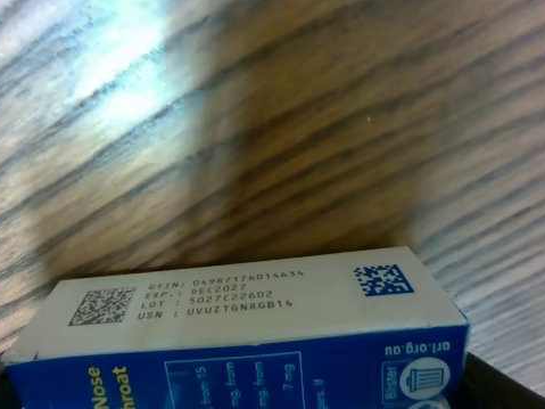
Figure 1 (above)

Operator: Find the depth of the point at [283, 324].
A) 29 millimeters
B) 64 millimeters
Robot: B
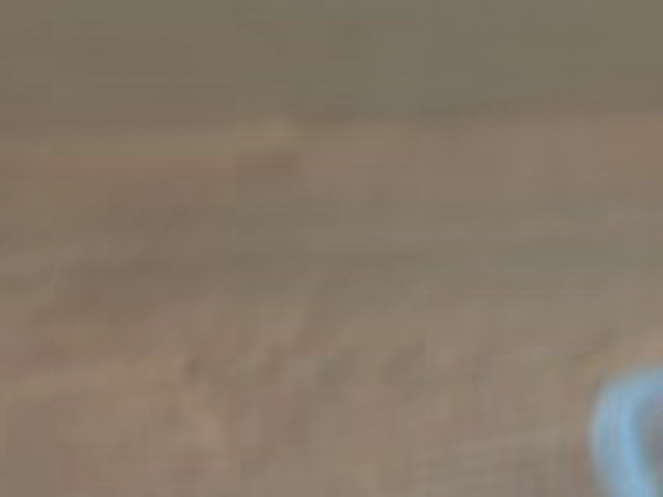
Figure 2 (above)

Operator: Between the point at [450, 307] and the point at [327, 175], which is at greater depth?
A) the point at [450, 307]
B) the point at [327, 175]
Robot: B
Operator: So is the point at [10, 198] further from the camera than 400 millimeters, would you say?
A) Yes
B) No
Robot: A
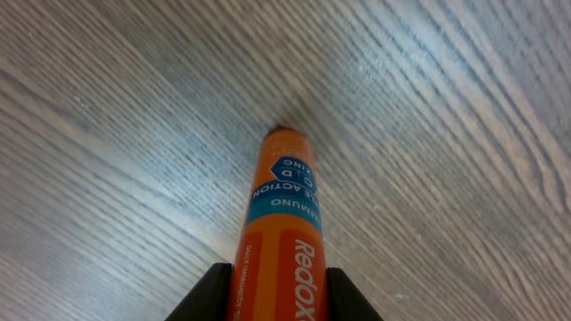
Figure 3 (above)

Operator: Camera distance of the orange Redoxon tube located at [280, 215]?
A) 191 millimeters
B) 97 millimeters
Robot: B
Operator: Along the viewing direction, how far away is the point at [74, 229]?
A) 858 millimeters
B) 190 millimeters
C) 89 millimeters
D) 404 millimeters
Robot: B
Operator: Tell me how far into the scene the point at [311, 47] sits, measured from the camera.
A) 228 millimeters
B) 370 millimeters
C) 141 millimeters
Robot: C
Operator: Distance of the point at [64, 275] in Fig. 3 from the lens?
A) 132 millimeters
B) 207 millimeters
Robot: B
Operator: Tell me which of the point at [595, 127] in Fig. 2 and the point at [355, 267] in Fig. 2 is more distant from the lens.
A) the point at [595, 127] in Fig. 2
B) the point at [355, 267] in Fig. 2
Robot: A
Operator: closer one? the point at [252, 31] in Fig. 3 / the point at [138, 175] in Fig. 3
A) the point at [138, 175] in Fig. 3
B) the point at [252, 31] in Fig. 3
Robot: B
